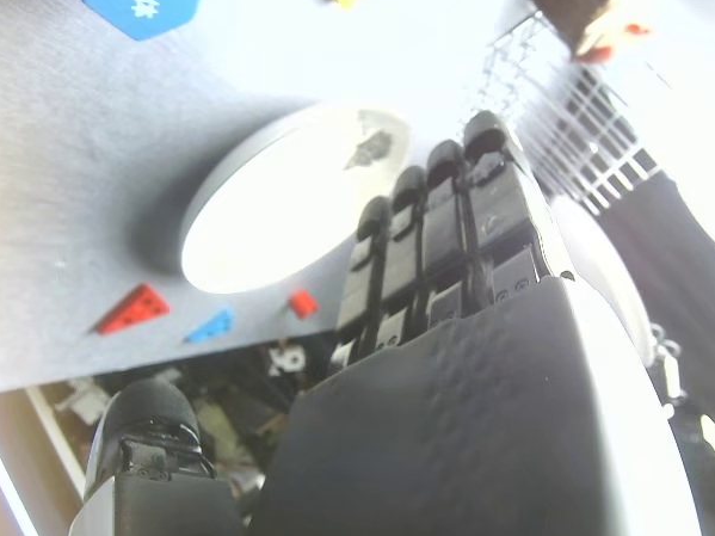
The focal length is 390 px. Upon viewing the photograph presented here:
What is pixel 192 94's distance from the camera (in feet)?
0.622

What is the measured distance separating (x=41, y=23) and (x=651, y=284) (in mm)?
1063

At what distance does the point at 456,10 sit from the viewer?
0.256 meters

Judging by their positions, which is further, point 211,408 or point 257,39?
point 211,408

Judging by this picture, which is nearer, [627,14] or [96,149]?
[96,149]

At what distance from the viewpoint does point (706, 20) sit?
1.106 feet

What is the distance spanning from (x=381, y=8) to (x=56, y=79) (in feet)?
0.516

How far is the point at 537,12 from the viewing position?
0.313 metres

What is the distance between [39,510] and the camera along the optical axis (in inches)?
18.55

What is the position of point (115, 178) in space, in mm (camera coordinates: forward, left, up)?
(202, 118, 44)

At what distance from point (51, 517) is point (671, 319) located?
1146 millimetres

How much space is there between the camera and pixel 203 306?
392 millimetres

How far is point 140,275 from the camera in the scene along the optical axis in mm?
284

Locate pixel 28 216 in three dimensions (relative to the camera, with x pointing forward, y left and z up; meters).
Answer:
(0.188, 0.150, 0.023)

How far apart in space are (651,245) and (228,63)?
981 millimetres

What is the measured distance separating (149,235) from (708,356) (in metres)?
1.067

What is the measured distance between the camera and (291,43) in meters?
0.200

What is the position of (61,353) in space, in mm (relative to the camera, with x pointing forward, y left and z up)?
(301, 217, -64)

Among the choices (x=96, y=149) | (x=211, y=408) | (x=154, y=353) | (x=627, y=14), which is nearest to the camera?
(x=96, y=149)

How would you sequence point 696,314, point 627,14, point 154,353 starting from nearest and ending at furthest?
point 627,14 < point 154,353 < point 696,314

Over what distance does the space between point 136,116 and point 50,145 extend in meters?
0.035

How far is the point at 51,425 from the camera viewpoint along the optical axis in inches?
21.79
